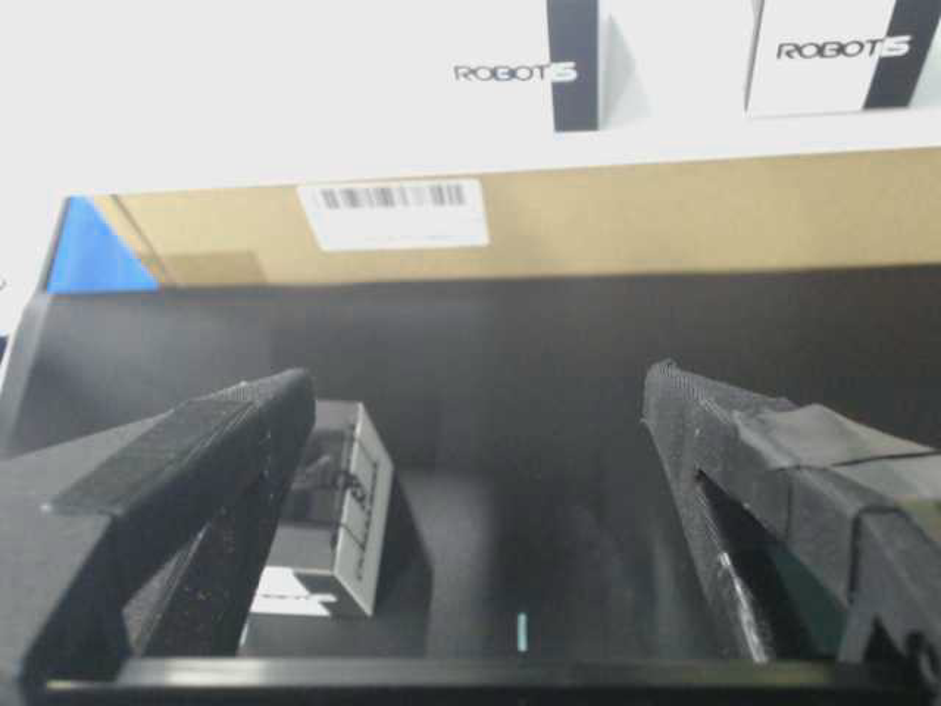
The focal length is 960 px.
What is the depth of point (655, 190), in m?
0.352
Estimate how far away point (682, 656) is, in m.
0.316
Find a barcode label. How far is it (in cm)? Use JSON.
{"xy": [390, 214], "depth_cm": 36.8}
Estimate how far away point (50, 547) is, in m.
0.082
